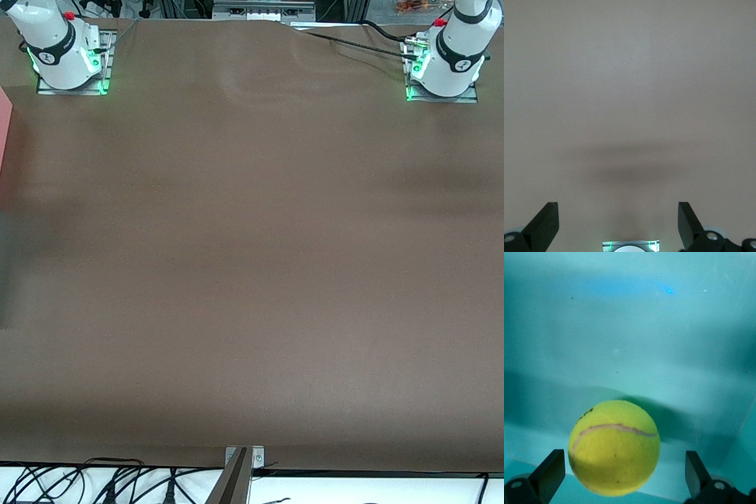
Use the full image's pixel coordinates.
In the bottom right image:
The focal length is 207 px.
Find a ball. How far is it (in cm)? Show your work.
Position in the image: (613, 454)
Endpoints: (614, 400), (614, 496)
Size in the image = 496 − 400 = 96 px
Actual size ≈ 6.4 cm
Distance = focal length × actual size / size in the image = 207 × 6.4 / 96 = 13.8 cm
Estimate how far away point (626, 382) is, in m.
0.165
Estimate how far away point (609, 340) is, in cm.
15.1
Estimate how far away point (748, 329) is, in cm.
13.5
